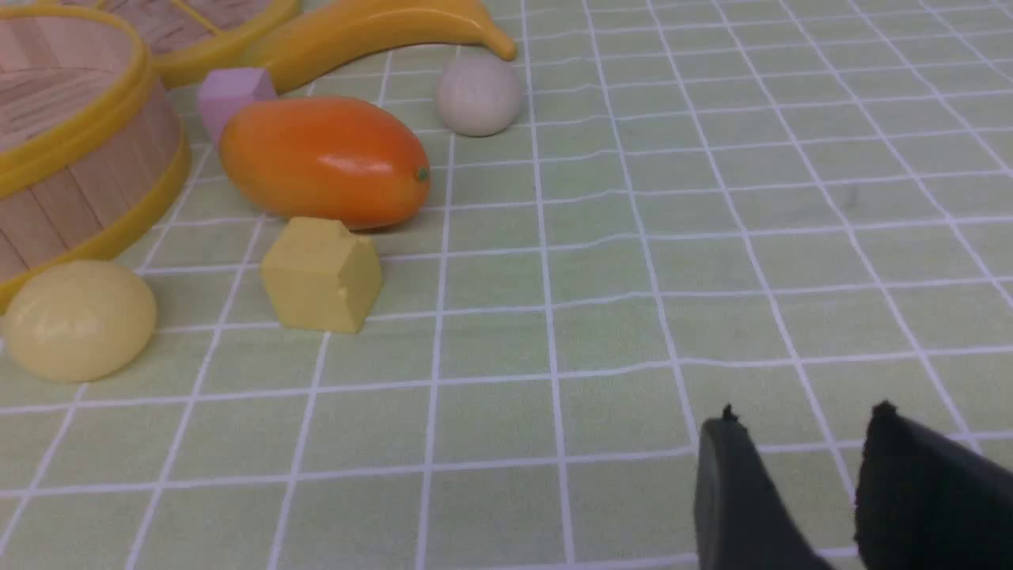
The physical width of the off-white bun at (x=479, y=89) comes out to 5.1cm.
